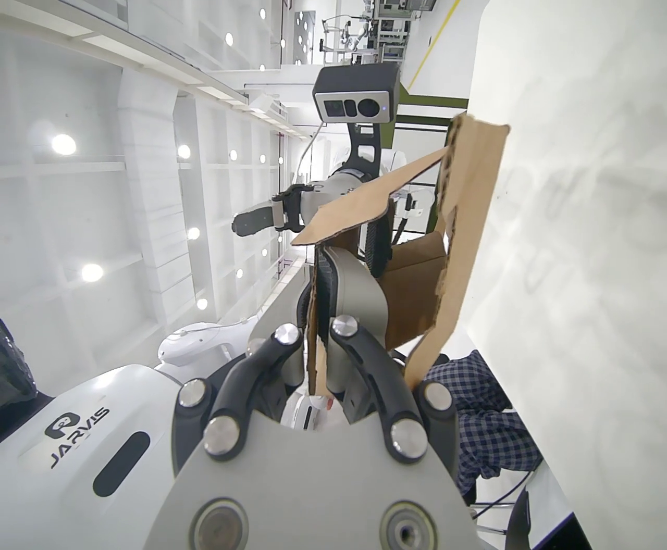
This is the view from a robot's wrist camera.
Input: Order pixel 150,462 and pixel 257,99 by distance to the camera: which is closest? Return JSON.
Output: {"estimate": "pixel 150,462"}
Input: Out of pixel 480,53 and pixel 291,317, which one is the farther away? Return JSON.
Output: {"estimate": "pixel 480,53"}
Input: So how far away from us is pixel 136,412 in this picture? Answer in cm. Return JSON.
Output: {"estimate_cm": 28.2}
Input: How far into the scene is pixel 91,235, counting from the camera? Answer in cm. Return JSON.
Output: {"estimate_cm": 336.4}
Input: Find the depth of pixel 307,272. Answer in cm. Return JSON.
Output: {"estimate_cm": 11.5}
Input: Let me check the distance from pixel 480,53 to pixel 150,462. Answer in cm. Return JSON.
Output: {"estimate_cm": 80.6}
